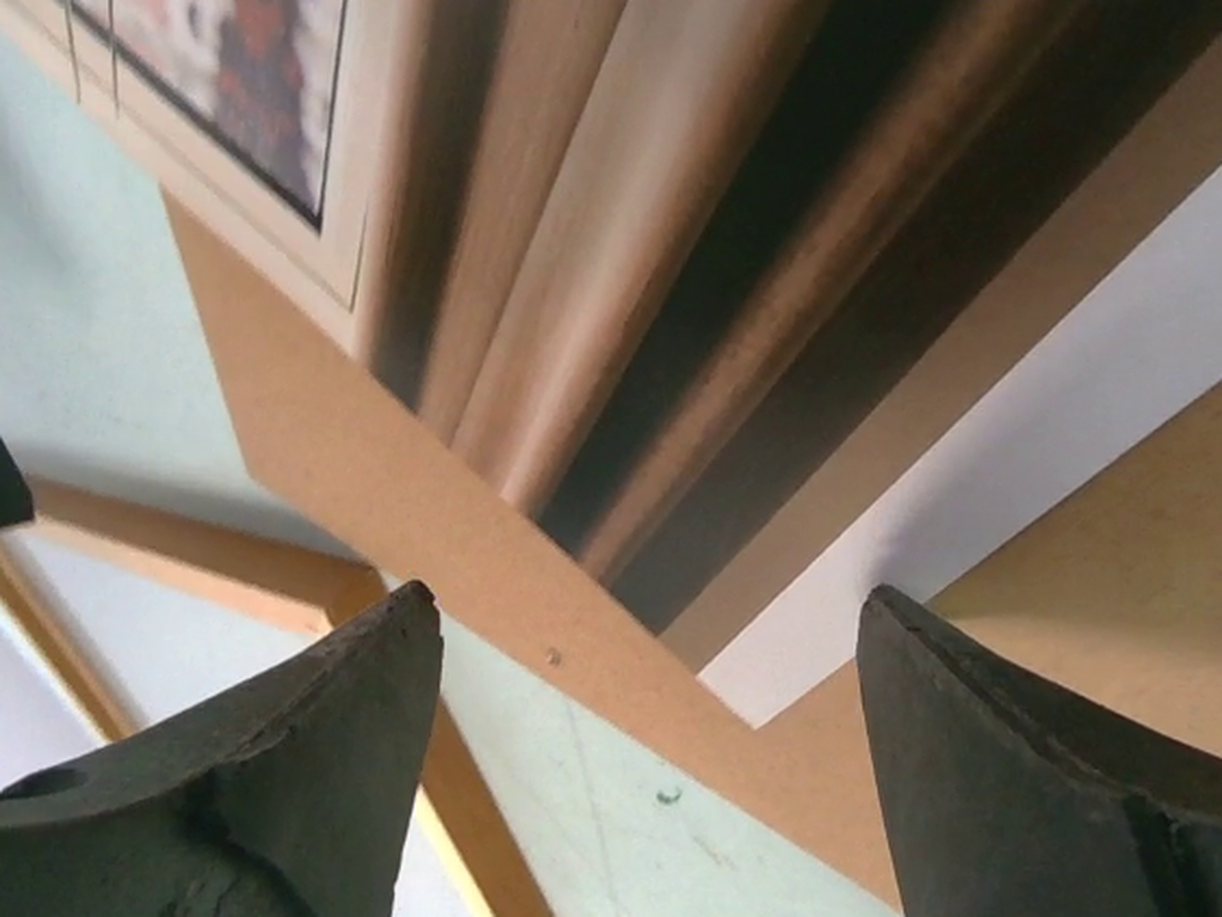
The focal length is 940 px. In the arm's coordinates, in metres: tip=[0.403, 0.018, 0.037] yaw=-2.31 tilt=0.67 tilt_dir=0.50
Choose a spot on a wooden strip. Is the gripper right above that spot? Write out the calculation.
Wooden strip: at (709, 37)
Going straight down, the gripper lands at: (725, 526)
Error right in the picture ≈ -0.008 m
Error up in the picture ≈ 0.078 m
Picture right, in the arm's axes = (cos(yaw), sin(yaw)) = (cos(-2.31), sin(-2.31)) = (-0.674, -0.739)
Picture up, in the arm's axes = (-sin(yaw), cos(yaw)) = (0.739, -0.674)
Move = error right × picture right + error up × picture up = -0.008 × (-0.674, -0.739) + 0.078 × (0.739, -0.674) = (0.063, -0.047) m
New position = tip + move = (0.403, 0.018) + (0.063, -0.047) = (0.466, -0.029) m
Length of the move = √(0.063² + (-0.047)²) = 0.079 m
Lined up (within 0.02 m)? 0.079 ≥ 0.02, so no
